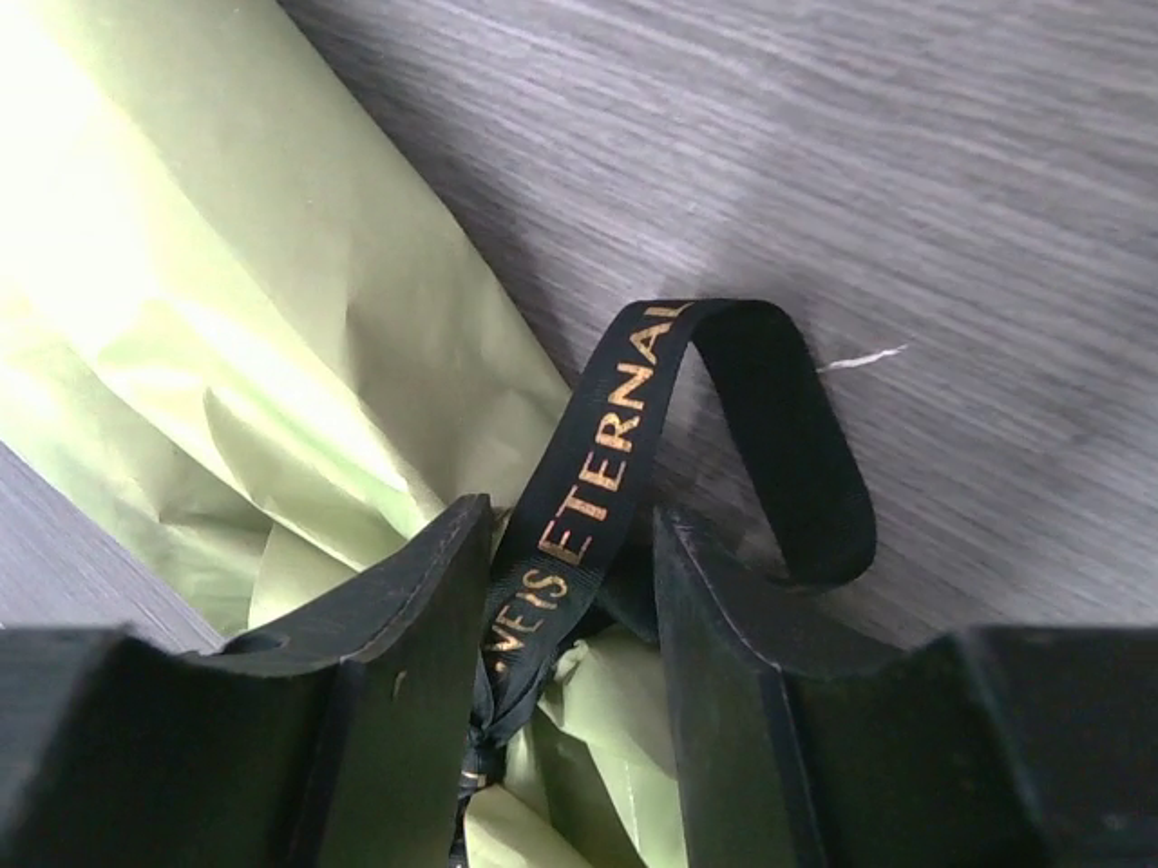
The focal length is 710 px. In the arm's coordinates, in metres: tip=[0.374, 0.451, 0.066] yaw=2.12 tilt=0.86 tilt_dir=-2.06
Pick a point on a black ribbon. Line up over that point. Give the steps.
Black ribbon: pixel (572, 516)
Where the gripper would land: (568, 518)
Error right in the image ≈ 0.007 m
Error up in the image ≈ 0.004 m
Image right, in the arm's axes = (cos(yaw), sin(yaw)) = (cos(2.12), sin(2.12)) = (-0.522, 0.853)
Image up, in the arm's axes = (-sin(yaw), cos(yaw)) = (-0.853, -0.522)
Move = error right × image right + error up × image up = 0.007 × (-0.522, 0.853) + 0.004 × (-0.853, -0.522) = (-0.007, 0.004) m
Target = tip + move = (0.374, 0.451) + (-0.007, 0.004) = (0.367, 0.455) m
Length of the move = √((-0.007)² + 0.004²) = 0.008 m
Lined up to begin with (within 0.02 m)? 0.008 < 0.02, so yes
